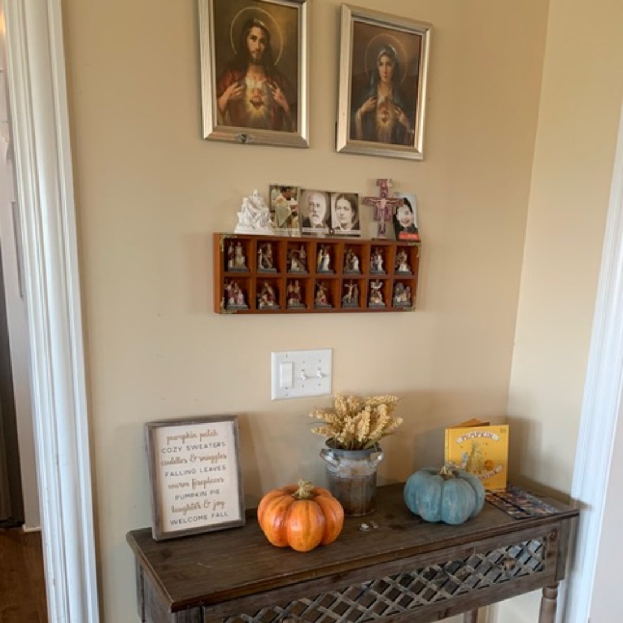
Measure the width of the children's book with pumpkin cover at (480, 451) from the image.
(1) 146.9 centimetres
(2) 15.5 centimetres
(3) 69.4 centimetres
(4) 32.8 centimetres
2
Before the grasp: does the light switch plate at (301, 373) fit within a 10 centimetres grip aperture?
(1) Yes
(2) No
2
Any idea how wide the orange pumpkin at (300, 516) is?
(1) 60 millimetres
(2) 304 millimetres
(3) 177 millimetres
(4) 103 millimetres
3
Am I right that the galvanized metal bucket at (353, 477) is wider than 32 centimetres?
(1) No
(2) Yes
1
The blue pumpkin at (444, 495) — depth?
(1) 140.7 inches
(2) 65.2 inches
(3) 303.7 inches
2
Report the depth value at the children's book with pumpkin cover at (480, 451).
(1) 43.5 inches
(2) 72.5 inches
2
